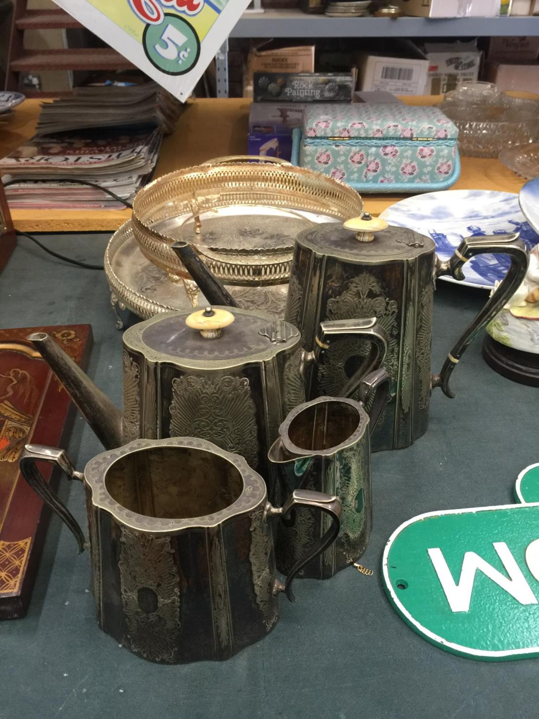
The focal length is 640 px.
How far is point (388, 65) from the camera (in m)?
1.789
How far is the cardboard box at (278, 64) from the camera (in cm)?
151.0
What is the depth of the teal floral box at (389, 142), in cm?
117.8
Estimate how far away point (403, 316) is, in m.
0.612
